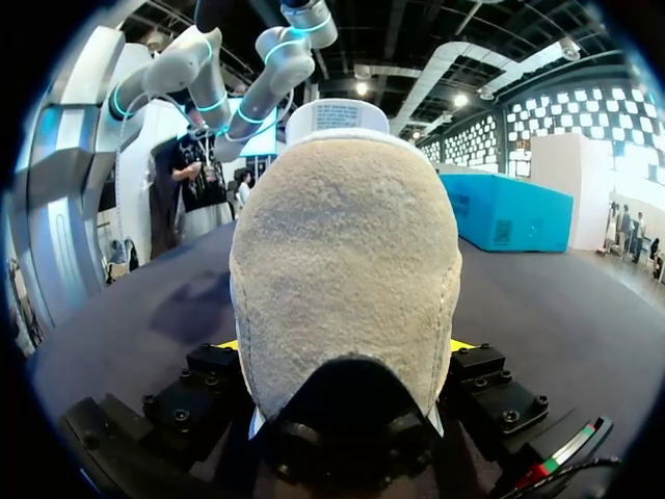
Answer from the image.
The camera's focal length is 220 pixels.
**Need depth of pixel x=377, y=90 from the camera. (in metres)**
Its depth is about 5.616m.

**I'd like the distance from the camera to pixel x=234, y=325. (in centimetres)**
16.3cm or so.

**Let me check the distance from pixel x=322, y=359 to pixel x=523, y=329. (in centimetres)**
Around 19.2cm.

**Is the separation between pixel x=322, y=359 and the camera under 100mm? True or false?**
true

